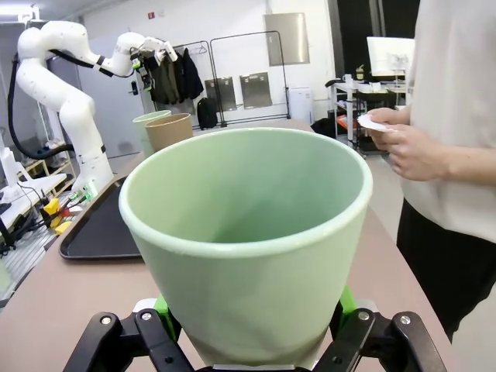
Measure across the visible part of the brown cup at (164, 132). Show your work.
True span ≈ 7.8 cm
Opposite edges: (149, 138), (190, 122)
Span in the image = √((190 − 149)² + (138 − 122)²) = 44 px
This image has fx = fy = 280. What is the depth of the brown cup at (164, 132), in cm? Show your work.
Depth = focal length × true span / span in the image = 280 × 7.8 / 44 = 49.6 cm
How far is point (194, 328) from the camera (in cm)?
8.5
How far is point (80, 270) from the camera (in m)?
0.377
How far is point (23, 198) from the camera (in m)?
0.954
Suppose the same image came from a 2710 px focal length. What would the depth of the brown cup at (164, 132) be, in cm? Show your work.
Depth = focal length × true span / span in the image = 2710 × 7.8 / 44 = 480.4 cm
